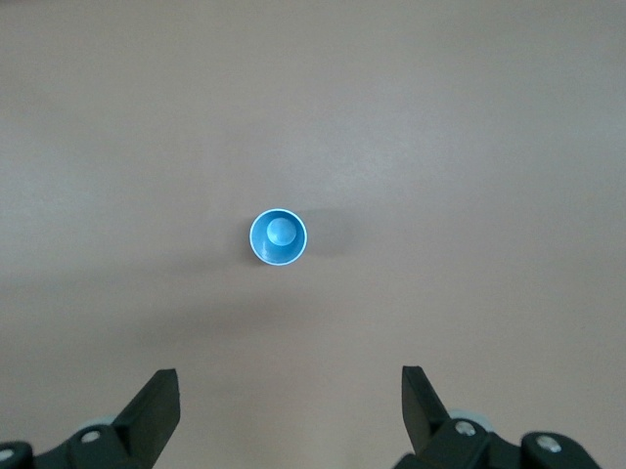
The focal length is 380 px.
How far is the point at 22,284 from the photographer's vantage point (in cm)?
61.8

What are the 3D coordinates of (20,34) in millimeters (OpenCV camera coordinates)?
(-452, -309, 576)

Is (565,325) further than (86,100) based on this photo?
Yes

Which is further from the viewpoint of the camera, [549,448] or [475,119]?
[475,119]

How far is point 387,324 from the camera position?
2.091 feet

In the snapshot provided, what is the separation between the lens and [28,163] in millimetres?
597

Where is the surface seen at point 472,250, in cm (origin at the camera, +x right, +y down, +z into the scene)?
(26.1, 2.4, 62.6)

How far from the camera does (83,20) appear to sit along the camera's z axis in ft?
1.889

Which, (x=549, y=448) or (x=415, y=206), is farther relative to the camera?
(x=415, y=206)

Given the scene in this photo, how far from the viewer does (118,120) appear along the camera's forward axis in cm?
59.3

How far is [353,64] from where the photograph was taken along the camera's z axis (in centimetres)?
59.1

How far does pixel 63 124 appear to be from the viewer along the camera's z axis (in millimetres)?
592

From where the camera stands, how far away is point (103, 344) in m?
0.631

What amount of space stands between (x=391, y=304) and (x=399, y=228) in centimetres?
12.9

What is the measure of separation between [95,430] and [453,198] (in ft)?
1.961

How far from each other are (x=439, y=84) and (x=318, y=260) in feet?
1.120

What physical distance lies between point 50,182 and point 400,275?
0.587m

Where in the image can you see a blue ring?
(278,237)
